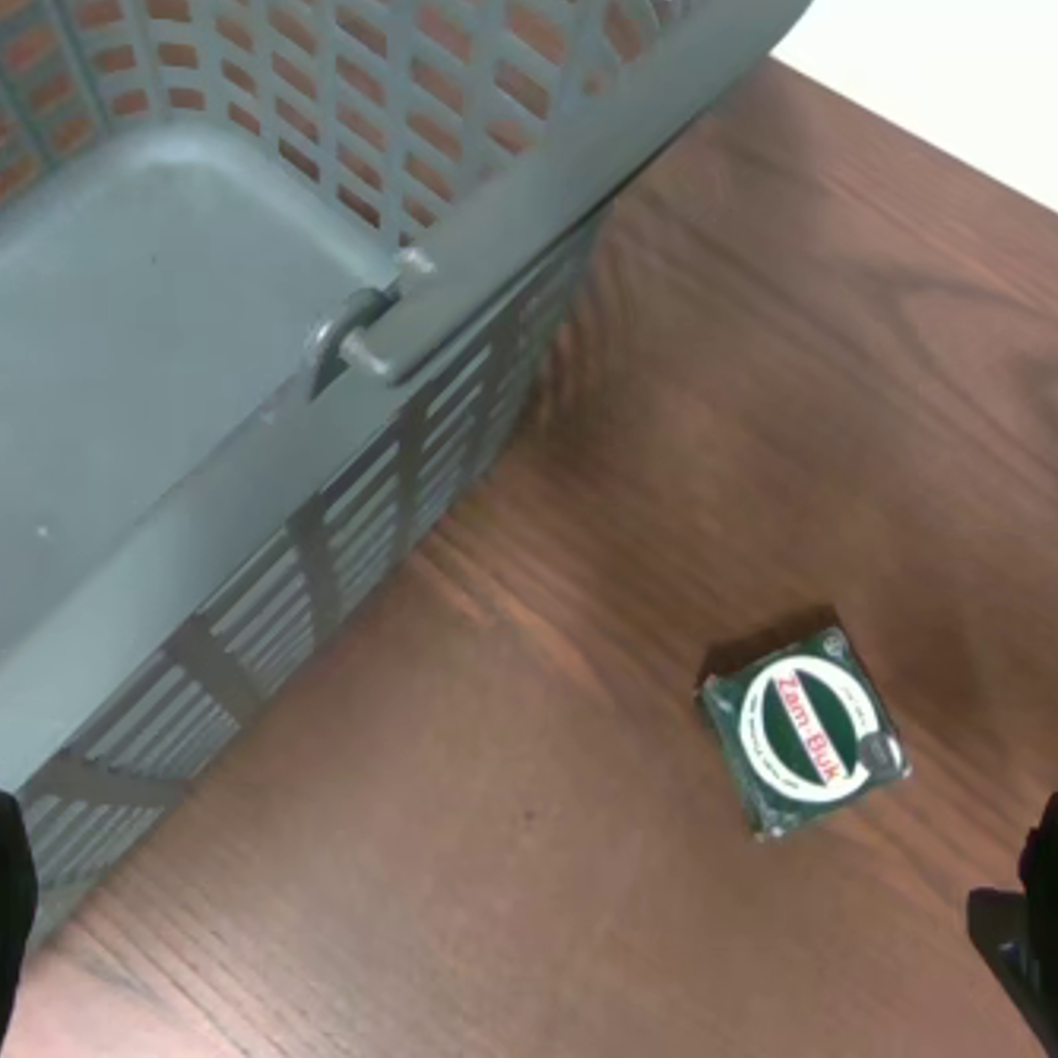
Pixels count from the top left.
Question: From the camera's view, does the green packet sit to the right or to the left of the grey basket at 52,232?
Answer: Right

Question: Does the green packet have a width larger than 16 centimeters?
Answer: Nope

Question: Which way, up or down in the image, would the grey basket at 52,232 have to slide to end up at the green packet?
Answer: Down

